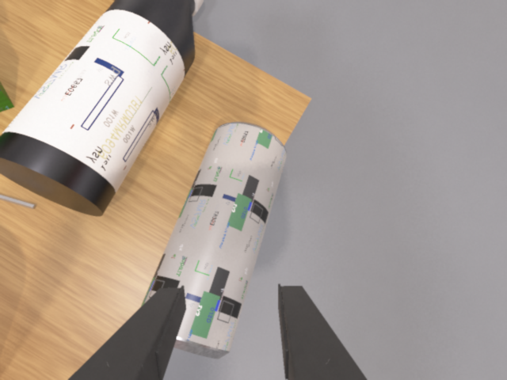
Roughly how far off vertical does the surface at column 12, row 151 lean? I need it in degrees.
about 77°
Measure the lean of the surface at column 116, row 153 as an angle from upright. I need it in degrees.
about 27°
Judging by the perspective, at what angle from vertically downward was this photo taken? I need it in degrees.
about 25°
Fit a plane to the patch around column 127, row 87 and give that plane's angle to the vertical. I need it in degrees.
about 55°
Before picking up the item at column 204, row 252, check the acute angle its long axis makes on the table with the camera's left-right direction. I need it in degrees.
about 73°
